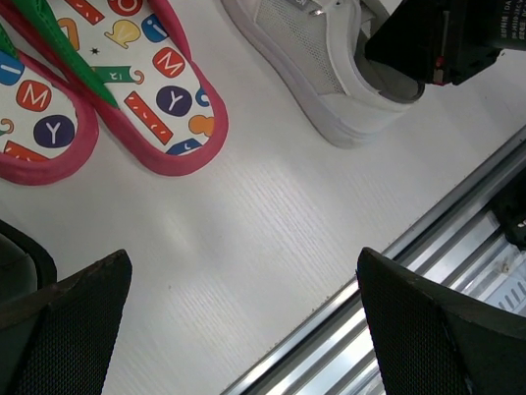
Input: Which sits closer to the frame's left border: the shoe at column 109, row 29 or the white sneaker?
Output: The shoe.
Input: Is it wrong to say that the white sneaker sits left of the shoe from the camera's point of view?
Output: Yes.
